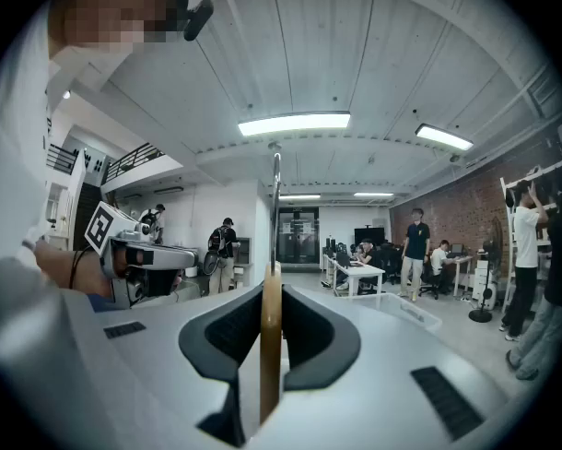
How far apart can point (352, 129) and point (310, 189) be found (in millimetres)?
2252

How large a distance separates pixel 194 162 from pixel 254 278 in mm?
2790

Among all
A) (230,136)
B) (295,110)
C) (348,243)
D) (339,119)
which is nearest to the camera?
(339,119)

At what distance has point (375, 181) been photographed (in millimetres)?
3430

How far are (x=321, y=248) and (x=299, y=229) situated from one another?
43.22 inches

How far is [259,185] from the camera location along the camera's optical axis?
3534 mm

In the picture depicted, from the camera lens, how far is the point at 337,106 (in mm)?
1340

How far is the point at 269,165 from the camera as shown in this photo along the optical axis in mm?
2861

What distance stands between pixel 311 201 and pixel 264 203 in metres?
1.91

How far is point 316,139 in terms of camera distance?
1979 millimetres

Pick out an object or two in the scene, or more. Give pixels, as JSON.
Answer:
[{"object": "metal hook", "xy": [275, 186]}]

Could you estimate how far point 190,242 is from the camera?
11.001ft

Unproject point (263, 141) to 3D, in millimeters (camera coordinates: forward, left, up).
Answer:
(2083, 279, 1383)

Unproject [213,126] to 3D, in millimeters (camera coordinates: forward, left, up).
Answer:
(1671, 1002, 1454)

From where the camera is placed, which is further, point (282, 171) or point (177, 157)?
point (282, 171)

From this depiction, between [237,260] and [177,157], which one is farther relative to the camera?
[237,260]

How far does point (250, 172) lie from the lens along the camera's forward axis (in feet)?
10.39

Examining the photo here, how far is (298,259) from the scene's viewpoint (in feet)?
17.34
